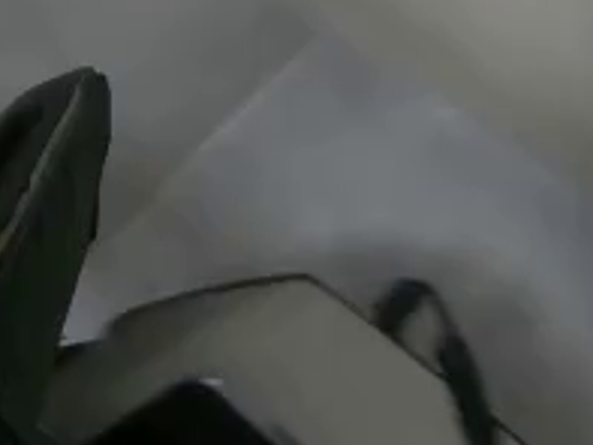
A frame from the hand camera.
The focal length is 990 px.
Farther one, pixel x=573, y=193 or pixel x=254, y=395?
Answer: pixel x=573, y=193
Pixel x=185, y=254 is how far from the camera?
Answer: ~1049 millimetres
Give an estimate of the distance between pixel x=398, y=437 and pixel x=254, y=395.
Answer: ~104 millimetres
